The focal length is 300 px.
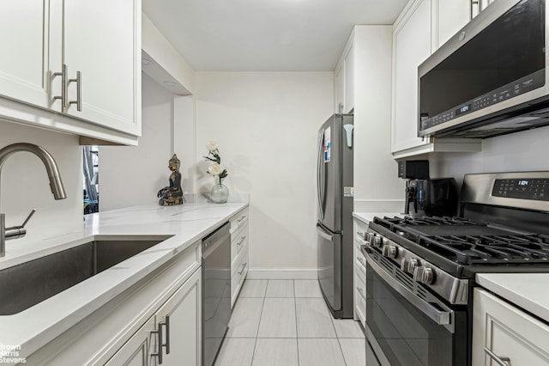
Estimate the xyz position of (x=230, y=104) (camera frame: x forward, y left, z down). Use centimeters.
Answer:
(358, 53, -94)

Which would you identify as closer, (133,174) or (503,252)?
(503,252)

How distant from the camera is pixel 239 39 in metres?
2.73

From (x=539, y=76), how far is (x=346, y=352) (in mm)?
1883

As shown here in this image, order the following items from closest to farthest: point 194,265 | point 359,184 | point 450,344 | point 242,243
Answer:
point 450,344
point 194,265
point 359,184
point 242,243

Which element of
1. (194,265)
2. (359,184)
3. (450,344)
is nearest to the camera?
(450,344)

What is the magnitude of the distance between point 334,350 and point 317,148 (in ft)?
6.70

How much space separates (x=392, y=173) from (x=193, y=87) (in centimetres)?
245

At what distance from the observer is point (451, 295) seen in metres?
0.87

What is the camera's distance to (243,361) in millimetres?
1951

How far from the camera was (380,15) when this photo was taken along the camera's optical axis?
2.36 meters

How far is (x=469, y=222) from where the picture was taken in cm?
161

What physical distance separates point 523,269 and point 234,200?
9.65 ft

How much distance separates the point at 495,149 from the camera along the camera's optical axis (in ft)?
5.31

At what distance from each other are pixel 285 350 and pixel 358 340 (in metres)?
0.56

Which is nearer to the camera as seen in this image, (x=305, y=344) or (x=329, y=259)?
(x=305, y=344)

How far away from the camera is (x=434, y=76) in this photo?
1.67m

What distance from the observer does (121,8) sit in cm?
130

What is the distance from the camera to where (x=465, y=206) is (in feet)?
5.74

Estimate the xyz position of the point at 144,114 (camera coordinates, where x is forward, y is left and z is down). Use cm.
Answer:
(358, 156, -82)

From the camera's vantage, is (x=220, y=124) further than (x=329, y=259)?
Yes

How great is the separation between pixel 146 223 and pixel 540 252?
5.84 feet

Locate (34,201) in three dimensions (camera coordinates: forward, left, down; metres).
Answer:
(1.20, 0.97, 0.07)
